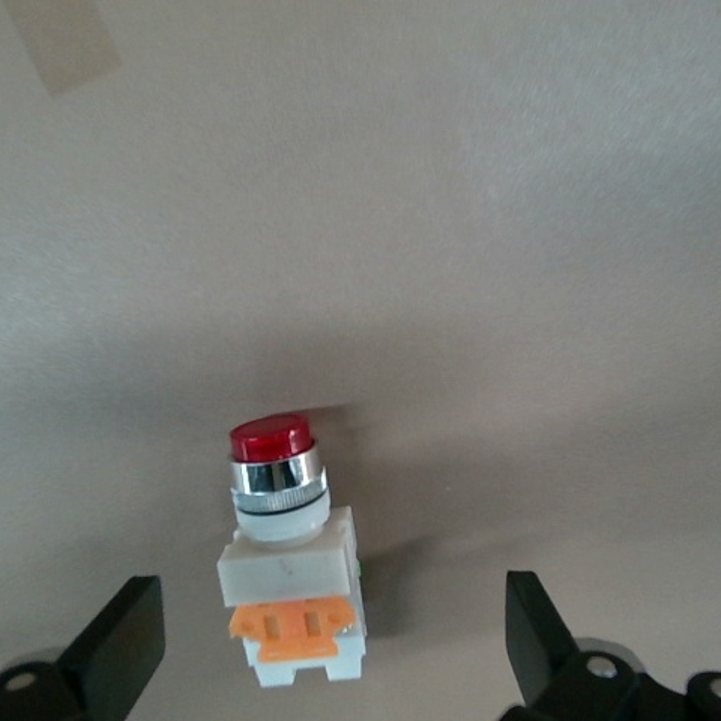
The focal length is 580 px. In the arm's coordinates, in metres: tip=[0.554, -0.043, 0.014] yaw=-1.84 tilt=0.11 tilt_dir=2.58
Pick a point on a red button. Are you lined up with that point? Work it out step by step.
Red button: pixel (286, 573)
Spot straight below the gripper: (337, 586)
Error right in the picture ≈ -0.015 m
Error up in the picture ≈ 0.004 m
Picture right, in the arm's axes = (cos(yaw), sin(yaw)) = (cos(-1.84), sin(-1.84)) = (-0.266, -0.964)
Picture up, in the arm's axes = (-sin(yaw), cos(yaw)) = (0.964, -0.266)
Move = error right × picture right + error up × picture up = -0.015 × (-0.266, -0.964) + 0.004 × (0.964, -0.266) = (0.008, 0.013) m
New position = tip + move = (0.554, -0.043) + (0.008, 0.013) = (0.562, -0.030) m
Length of the move = √(0.008² + 0.013²) = 0.015 m
Lined up (within 0.02 m)? 0.015 < 0.02, so yes
